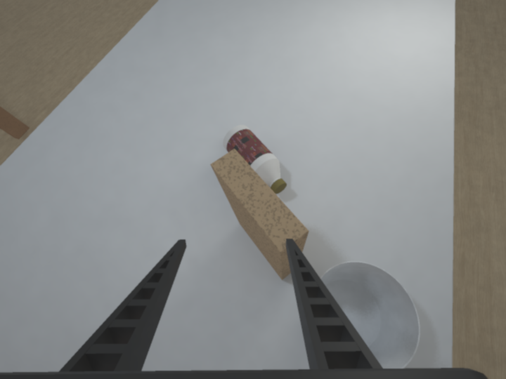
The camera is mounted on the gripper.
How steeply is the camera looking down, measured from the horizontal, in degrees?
62
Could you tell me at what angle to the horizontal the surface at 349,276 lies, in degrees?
75
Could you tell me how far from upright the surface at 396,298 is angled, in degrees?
7
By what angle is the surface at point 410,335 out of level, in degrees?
87
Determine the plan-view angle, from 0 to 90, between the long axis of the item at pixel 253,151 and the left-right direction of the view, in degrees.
56
